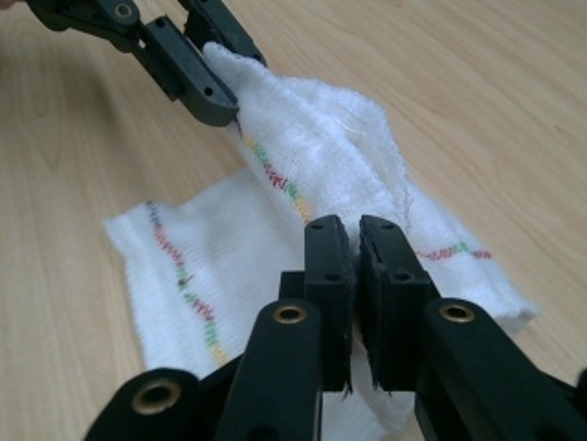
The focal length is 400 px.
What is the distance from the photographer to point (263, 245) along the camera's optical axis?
18.5 centimetres

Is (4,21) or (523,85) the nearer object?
(523,85)

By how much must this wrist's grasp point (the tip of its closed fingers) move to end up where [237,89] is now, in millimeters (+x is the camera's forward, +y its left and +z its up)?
(35, 36, 54)

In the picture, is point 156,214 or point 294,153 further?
point 156,214

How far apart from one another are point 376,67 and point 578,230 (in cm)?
17.2

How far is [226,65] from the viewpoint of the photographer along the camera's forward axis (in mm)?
146

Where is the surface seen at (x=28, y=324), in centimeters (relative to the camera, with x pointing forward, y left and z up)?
(17.6, 11.3, -4.4)

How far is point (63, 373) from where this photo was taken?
0.540 ft

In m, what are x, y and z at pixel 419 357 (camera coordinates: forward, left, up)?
(0.072, -0.023, -0.025)

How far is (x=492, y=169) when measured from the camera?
0.760ft

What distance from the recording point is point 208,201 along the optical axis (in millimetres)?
214

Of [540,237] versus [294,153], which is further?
[540,237]

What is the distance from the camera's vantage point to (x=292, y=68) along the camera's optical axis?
28.7 cm

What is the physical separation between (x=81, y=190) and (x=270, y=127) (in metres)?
0.14

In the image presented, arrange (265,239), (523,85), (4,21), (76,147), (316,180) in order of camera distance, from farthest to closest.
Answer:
1. (4,21)
2. (523,85)
3. (76,147)
4. (265,239)
5. (316,180)

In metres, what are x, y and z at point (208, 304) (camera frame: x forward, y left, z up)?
(0.178, 0.037, -0.037)

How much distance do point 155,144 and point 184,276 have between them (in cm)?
9.4

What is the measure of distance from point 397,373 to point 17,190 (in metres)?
0.23

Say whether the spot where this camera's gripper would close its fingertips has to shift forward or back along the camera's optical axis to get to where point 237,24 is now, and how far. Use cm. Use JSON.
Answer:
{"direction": "forward", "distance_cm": 4.2}

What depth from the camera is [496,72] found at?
0.29 meters

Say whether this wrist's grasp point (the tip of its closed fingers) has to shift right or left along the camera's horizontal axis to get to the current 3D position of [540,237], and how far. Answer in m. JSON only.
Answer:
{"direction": "right", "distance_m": 0.116}

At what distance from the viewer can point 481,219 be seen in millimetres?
210

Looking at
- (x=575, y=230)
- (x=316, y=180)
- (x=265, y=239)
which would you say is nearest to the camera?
(x=316, y=180)

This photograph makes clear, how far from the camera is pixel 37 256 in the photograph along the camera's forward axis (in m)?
0.20

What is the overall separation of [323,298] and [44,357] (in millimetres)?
150

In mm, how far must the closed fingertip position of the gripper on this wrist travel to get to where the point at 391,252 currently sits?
32

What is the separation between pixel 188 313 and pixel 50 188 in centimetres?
11.1
